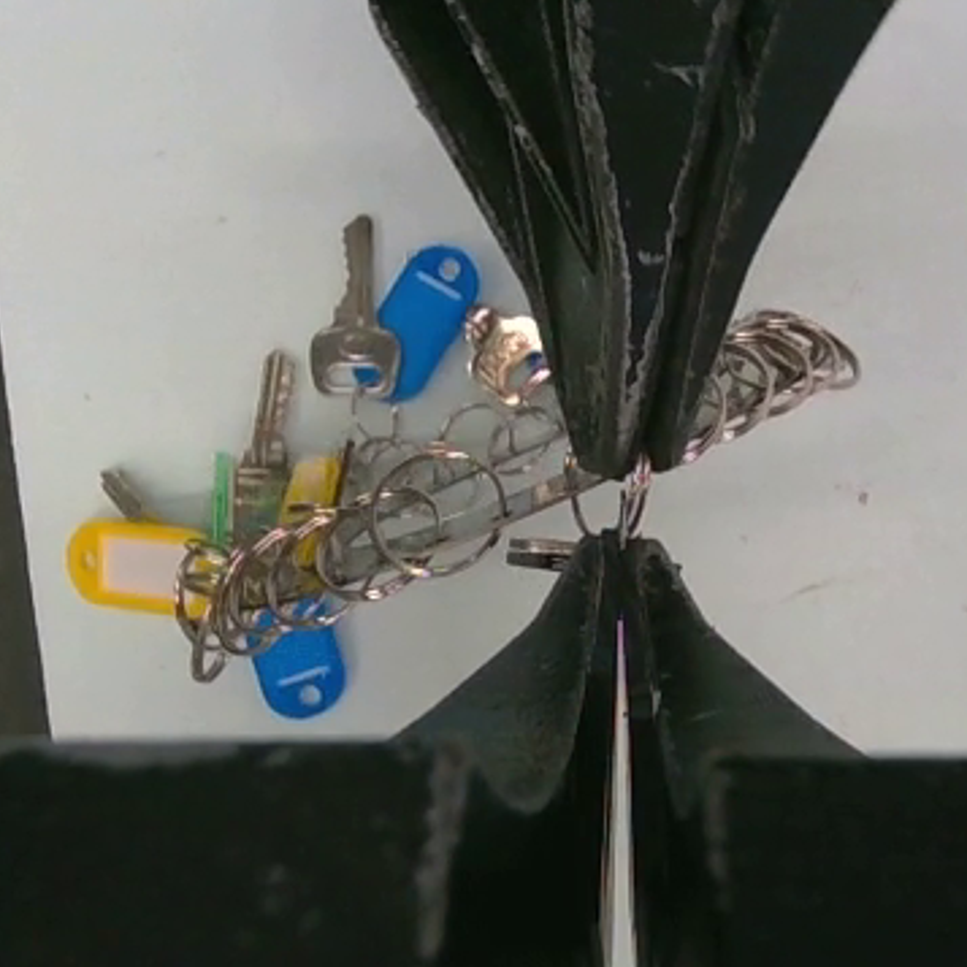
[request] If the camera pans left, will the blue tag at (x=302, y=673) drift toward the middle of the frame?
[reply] yes
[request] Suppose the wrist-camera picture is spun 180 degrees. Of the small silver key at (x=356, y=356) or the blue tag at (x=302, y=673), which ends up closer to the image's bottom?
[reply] the small silver key
